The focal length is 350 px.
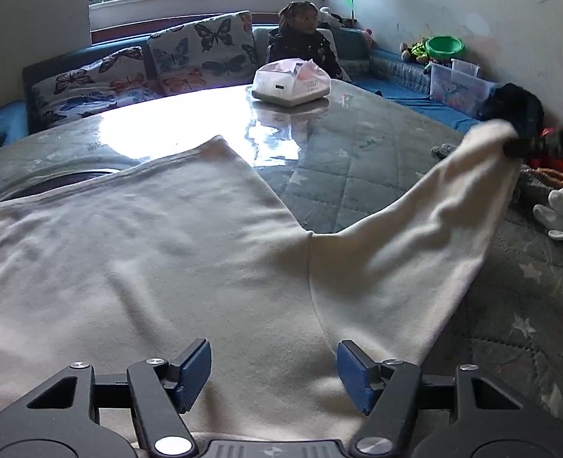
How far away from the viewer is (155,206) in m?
0.281

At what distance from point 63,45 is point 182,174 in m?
1.812

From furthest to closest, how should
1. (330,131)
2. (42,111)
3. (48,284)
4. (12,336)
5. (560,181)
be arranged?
(42,111) > (330,131) > (560,181) > (48,284) > (12,336)

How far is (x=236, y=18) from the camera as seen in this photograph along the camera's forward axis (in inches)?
67.23

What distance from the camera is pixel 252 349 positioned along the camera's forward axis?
0.550ft

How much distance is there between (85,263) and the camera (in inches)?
8.79

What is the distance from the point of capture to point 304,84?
0.527 m

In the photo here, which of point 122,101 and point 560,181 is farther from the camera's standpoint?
point 122,101

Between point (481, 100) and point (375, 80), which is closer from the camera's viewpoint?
point (481, 100)

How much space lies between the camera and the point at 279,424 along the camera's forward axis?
13.6 centimetres

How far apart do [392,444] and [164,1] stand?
277.0 centimetres

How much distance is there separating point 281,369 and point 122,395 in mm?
90

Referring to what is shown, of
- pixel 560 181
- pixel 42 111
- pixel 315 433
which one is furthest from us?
pixel 42 111

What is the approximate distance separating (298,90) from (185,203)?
323mm

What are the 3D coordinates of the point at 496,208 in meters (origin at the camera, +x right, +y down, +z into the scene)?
(0.162, -0.019, 0.224)

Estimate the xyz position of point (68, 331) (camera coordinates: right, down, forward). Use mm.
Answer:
(-127, 58, 170)

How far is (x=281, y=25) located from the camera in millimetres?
1613

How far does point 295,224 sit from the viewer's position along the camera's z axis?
0.822 ft

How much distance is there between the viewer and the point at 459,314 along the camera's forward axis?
20.0 cm

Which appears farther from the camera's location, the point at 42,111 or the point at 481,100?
the point at 481,100

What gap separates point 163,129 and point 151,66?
145.2cm

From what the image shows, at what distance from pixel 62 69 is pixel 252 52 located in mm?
1058

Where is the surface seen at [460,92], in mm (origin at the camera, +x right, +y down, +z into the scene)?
(1047, -826, 1727)
